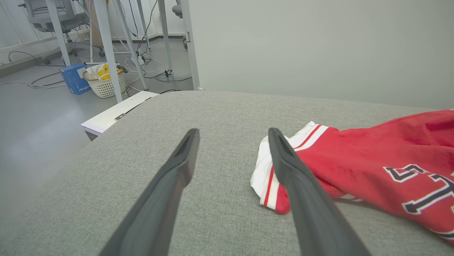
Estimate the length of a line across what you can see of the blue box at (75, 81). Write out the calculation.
Physical size ≈ 22.3 cm
Edge pixels: (71, 65), (80, 94)
Apparent size = √((80 − 71)² + (94 − 65)²) = 30 px
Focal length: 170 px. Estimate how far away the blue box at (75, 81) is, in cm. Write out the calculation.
Depth = focal length × physical size / apparent size = 170 × 22.3 / 30 = 126.4 cm
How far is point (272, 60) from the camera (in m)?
0.587
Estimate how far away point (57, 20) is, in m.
1.151
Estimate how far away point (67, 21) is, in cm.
175.2
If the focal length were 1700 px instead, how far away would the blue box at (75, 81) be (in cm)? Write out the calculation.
Depth = focal length × physical size / apparent size = 1700 × 22.3 / 30 = 1263.7 cm
